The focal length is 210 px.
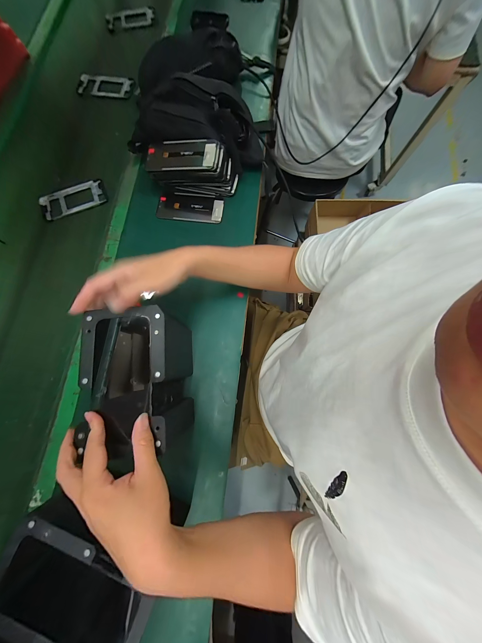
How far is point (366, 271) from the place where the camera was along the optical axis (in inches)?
9.59

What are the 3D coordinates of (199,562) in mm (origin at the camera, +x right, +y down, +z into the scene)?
(-42, 244, 210)

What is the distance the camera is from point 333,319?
26.4 centimetres

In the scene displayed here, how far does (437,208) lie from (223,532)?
16.66 inches

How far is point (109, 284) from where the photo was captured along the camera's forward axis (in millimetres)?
277

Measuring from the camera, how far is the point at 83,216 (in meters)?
0.515

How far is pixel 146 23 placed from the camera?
2.147ft

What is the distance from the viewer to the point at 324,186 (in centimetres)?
87.1

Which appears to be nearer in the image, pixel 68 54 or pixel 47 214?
pixel 47 214

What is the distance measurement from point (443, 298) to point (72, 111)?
3.168 ft

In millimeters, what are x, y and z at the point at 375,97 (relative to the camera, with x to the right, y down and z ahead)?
(394, -656, 607)

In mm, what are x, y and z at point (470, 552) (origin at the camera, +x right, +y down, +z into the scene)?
(137, 137, 124)

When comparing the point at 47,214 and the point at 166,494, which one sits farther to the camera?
the point at 47,214

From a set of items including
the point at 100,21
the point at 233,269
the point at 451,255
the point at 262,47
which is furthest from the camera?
the point at 100,21

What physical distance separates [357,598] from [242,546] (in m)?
0.126

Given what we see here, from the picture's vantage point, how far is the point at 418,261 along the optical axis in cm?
20.0

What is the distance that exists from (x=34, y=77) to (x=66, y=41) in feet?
1.950

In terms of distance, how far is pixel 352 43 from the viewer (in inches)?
20.72

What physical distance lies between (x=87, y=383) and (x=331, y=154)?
0.981m

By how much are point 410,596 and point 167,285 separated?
0.353 m

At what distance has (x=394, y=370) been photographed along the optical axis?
169 mm

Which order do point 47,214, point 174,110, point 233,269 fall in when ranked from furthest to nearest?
point 47,214 → point 174,110 → point 233,269
